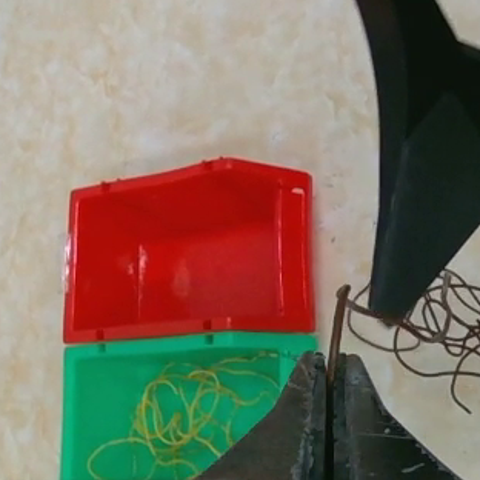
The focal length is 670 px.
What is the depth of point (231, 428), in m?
0.51
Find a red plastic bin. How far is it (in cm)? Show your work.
Pixel: (188, 236)
Edge pixels: (69, 254), (310, 243)
Apparent size = √((310 − 69)² + (254 − 243)²) = 241 px
Physical size ≈ 18.3 cm
Depth = focal length × physical size ÷ apparent size = 670 × 18.3 ÷ 241 = 50.9 cm
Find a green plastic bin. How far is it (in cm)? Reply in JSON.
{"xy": [111, 370], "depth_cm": 50.6}
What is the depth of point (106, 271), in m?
0.53
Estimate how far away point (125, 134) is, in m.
0.60
